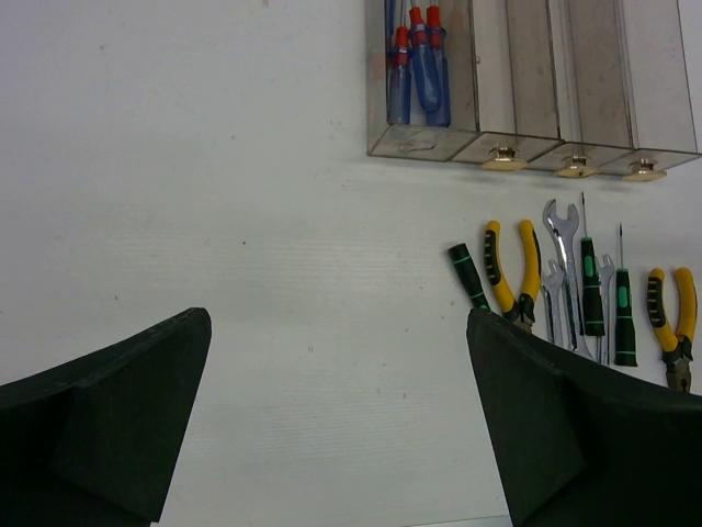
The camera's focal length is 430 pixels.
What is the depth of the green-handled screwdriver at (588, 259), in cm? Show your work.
Actual size: about 14.2 cm
Opposite edges: (582, 193), (595, 334)
Apparent size = sqrt((595 - 582)^2 + (334 - 193)^2) = 142 px
Distance from the camera = focal length * actual size / apparent size = 430 * 14.2 / 142 = 43.0 cm
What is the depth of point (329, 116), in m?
0.374
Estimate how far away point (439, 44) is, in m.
0.390
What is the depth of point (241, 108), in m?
0.356
